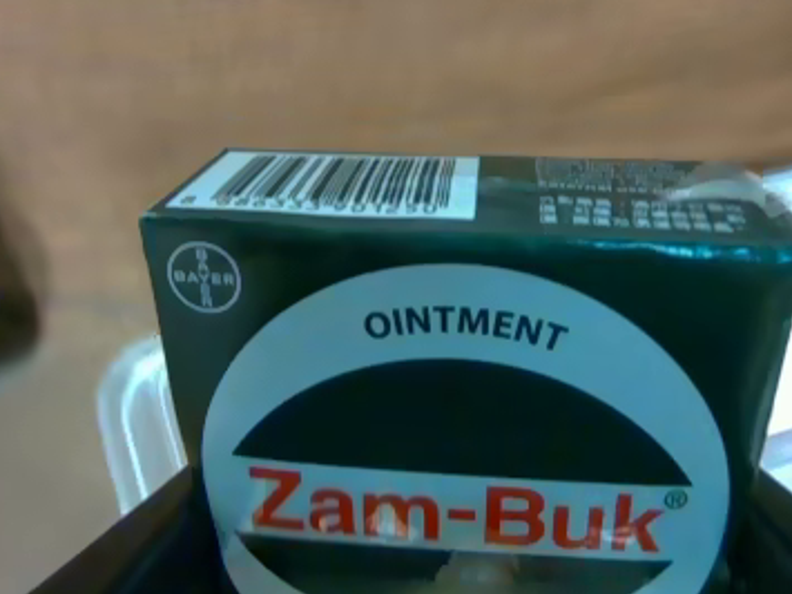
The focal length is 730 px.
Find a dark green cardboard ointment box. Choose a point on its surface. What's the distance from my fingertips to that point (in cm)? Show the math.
Where the fingertips would meet: pixel (440, 495), depth: about 9.5 cm
Dark green cardboard ointment box: pixel (474, 336), depth: about 6.6 cm
Ahead = object depth - fingertip depth = 6.6 - 9.5 = -2.9 cm
Right of the fingertips: about 0.3 cm
Down from the fingertips: about -2.5 cm
Total distance = sqrt(ahead^2 + right^2 + down^2) = sqrt((-2.9)^2 + 0.3^2 + (-2.5)^2) = 3.8 cm
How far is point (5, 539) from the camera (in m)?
0.296
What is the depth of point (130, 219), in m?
0.294
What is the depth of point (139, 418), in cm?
30.0
